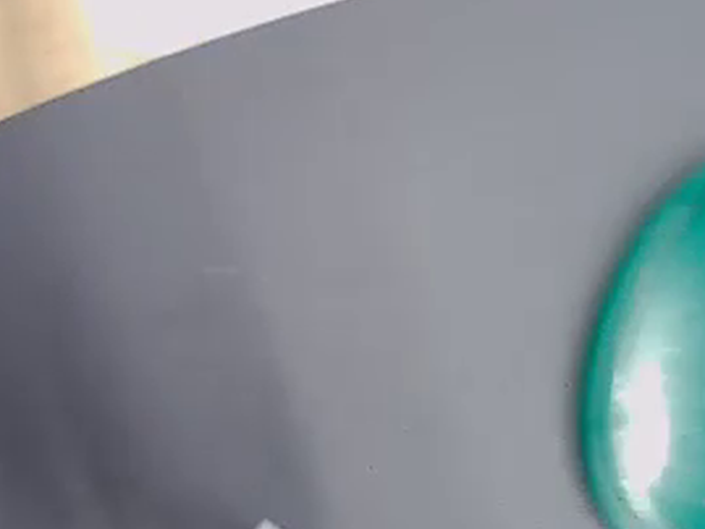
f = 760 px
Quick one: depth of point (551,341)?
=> roughly 12.0 centimeters
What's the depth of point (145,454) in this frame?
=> roughly 11.1 centimeters
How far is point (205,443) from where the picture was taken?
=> roughly 11.3 centimeters
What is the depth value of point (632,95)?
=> roughly 12.5 centimeters
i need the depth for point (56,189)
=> roughly 11.2 centimeters
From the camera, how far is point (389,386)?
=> roughly 11.7 centimeters
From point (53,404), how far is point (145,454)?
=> roughly 1.7 centimeters
